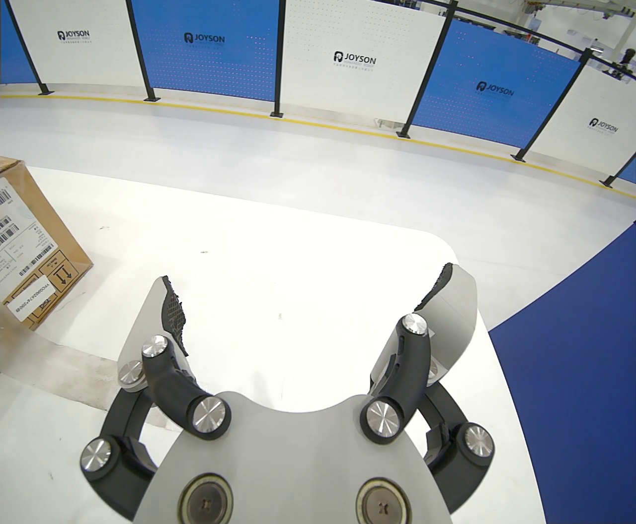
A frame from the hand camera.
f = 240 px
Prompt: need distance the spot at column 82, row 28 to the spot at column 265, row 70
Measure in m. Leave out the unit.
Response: 1.85

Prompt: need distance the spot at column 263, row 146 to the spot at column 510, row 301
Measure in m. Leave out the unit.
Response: 2.07

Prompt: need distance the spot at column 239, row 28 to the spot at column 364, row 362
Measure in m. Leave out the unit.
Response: 2.89

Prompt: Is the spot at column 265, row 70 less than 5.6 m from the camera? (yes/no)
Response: Yes.

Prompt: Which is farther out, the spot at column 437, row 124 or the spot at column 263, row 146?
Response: spot at column 437, row 124

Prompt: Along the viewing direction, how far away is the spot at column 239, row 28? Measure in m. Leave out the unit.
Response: 2.06

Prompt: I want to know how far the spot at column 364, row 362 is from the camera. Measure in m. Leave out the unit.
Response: 0.29

